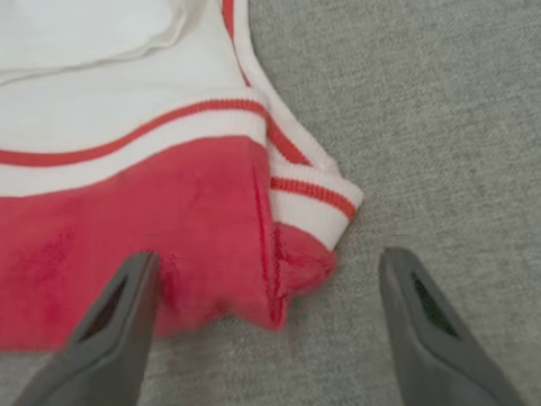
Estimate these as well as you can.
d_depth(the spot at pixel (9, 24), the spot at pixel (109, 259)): 1.5 inches.
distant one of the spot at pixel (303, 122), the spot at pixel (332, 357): The spot at pixel (303, 122).
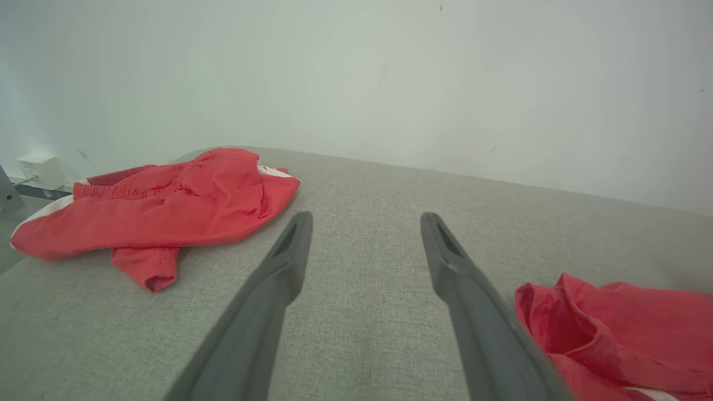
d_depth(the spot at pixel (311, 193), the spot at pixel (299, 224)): 9.3 inches.
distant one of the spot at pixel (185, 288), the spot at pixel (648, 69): The spot at pixel (648, 69).
